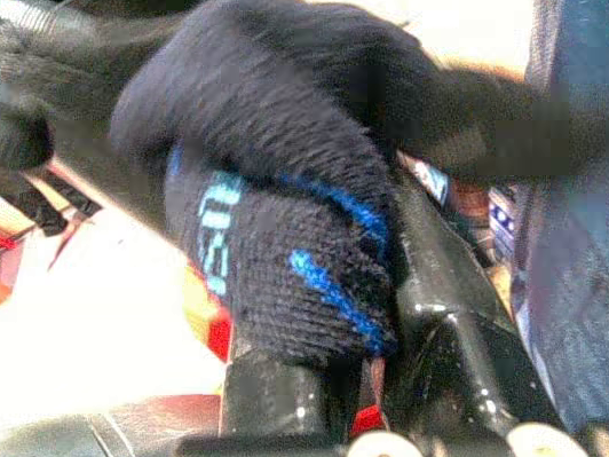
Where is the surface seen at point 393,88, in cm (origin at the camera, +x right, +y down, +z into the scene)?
(1.4, -2.2, 7.2)

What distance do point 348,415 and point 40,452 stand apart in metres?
0.250

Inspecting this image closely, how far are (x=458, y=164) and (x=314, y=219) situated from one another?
0.036 meters

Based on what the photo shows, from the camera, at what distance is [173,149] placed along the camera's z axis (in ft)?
0.212

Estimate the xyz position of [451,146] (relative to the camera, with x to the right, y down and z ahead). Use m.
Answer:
(0.025, -0.014, 0.078)

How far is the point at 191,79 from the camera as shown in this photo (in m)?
0.060

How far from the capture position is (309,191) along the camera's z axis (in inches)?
2.29

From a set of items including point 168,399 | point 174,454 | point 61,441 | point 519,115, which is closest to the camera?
point 174,454

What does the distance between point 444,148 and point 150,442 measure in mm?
253

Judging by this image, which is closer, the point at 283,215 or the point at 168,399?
the point at 283,215

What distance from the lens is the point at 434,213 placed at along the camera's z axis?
7.6 cm

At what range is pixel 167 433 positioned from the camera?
0.273m

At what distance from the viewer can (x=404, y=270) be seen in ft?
0.204

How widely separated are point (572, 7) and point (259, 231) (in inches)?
8.10

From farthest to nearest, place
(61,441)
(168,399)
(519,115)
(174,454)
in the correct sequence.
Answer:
(168,399) → (61,441) → (519,115) → (174,454)

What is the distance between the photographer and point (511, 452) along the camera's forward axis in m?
0.056

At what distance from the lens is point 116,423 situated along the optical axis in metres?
0.276

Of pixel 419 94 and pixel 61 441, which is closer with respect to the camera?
pixel 419 94

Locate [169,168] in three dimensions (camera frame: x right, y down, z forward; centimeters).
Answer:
(-1.9, -0.9, 6.6)

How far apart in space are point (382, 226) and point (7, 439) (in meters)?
0.285

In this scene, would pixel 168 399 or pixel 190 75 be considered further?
pixel 168 399

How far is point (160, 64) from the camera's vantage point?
0.064 m
